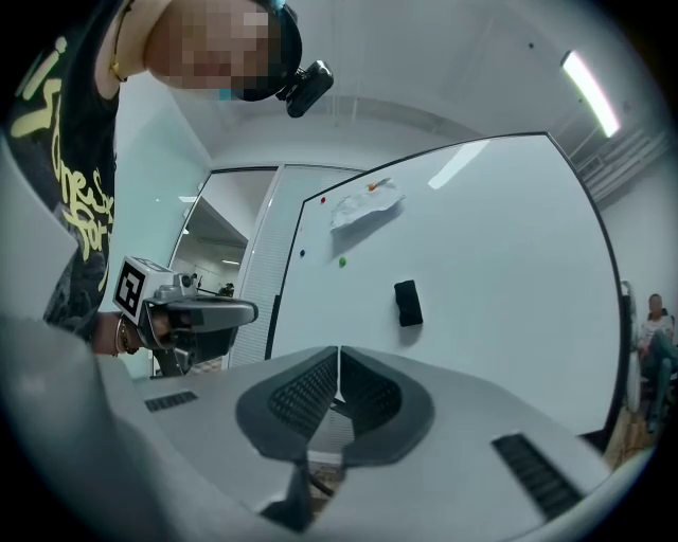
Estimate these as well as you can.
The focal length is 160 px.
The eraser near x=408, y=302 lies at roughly 0.36 meters from the camera.
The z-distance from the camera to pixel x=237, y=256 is 3.20 meters.
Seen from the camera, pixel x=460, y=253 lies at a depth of 0.35 meters.
